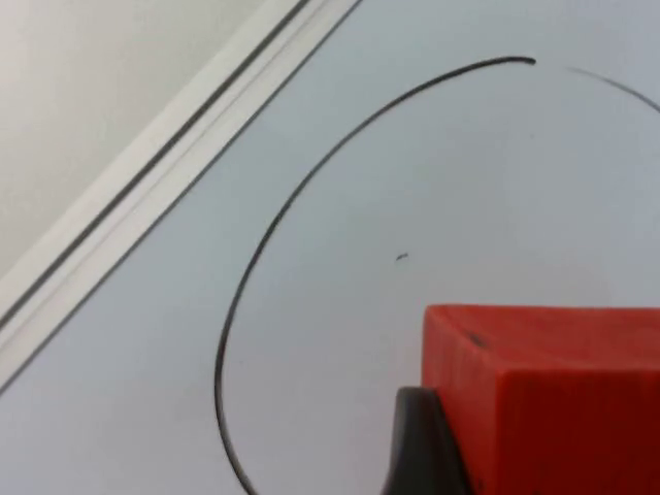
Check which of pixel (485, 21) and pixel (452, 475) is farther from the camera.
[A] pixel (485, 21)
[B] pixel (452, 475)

[A]

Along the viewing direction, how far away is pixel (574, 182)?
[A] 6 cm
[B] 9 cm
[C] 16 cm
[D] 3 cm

[C]

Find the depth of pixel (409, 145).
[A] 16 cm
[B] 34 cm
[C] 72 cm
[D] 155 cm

[A]

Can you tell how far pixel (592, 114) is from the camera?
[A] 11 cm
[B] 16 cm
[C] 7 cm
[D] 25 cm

[B]

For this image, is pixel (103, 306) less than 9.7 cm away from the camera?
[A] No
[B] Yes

[A]

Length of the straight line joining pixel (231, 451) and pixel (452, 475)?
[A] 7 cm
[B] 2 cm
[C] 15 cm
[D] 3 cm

[A]

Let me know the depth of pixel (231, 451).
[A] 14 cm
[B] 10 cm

[A]

